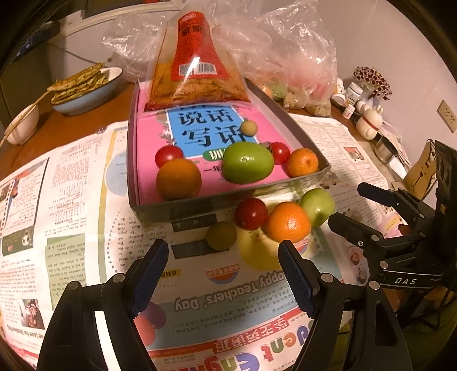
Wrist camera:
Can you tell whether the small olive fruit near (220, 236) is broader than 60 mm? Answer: No
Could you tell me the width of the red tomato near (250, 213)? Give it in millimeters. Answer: Approximately 30 mm
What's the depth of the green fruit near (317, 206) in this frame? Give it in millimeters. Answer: Approximately 163 mm
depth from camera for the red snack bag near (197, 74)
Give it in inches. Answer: Approximately 8.9 in
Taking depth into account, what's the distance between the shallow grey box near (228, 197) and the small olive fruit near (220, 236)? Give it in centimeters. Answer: Approximately 3.5 cm
